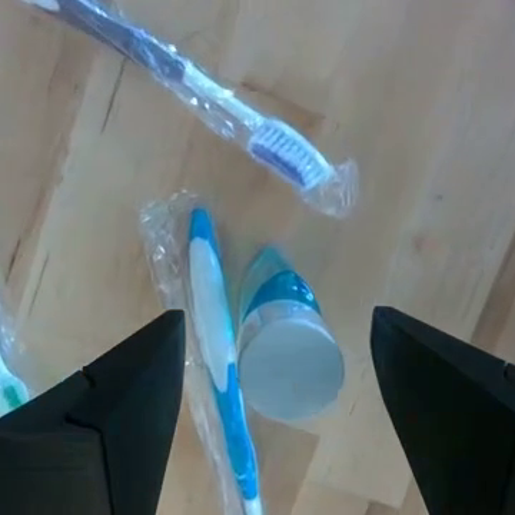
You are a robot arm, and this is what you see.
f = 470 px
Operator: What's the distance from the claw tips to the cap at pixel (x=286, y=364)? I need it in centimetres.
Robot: 1.2
